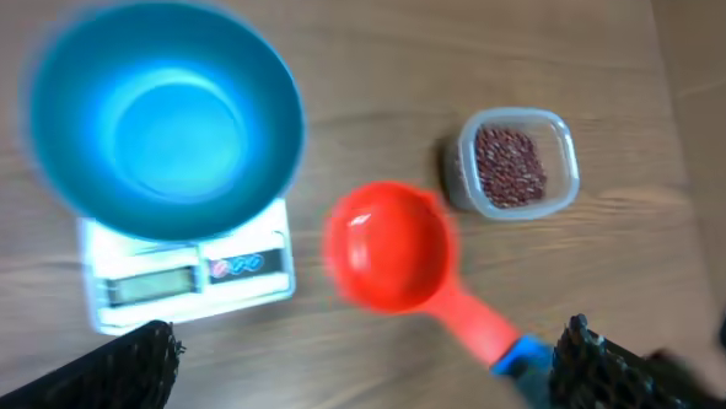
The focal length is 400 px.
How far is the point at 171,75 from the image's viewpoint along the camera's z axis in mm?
322

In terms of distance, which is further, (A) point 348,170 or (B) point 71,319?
(A) point 348,170

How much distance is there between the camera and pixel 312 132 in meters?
0.41

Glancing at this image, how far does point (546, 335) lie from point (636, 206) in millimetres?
286

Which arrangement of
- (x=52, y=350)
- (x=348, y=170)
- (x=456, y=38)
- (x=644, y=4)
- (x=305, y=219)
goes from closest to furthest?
(x=52, y=350)
(x=305, y=219)
(x=348, y=170)
(x=456, y=38)
(x=644, y=4)

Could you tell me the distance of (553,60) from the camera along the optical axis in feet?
1.93

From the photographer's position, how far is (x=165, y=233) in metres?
0.28

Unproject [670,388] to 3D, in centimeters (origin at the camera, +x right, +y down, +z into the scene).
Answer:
(5.0, 3.0, 6.3)

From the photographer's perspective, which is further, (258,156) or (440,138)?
(440,138)

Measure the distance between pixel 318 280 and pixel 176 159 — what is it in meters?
0.17

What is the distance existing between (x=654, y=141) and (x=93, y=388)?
827mm

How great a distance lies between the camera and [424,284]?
19.5 cm

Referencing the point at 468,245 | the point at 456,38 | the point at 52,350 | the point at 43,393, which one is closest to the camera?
the point at 43,393

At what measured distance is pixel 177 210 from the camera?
31.6cm

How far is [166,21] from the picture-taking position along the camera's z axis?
0.928 ft

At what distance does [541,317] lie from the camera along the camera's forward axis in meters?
0.51

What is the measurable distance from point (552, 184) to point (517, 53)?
0.21 metres

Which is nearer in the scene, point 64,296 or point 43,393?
point 43,393

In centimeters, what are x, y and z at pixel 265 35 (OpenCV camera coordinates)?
(-9.9, -17.2, 40.7)

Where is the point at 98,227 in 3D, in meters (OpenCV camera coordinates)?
(-0.201, 0.018, 0.307)

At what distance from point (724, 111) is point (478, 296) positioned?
582 mm

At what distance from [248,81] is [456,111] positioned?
0.885 feet

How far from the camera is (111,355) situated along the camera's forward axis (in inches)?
2.96
